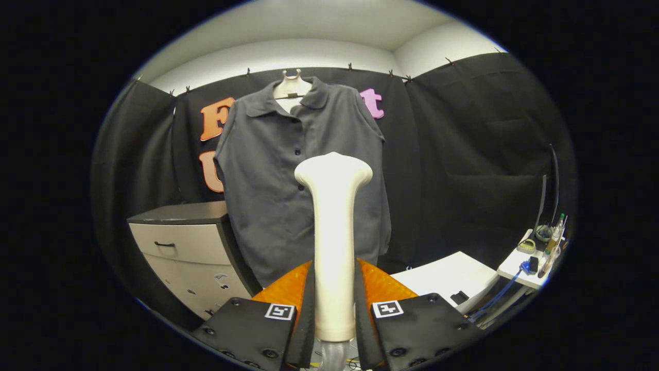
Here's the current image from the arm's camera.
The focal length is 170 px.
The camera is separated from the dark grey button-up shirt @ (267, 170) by 16 inches.
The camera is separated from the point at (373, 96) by 42 inches.
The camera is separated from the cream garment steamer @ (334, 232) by 5 inches.
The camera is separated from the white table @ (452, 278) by 18 inches.
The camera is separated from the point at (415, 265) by 47 inches.
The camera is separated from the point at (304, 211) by 16 inches.
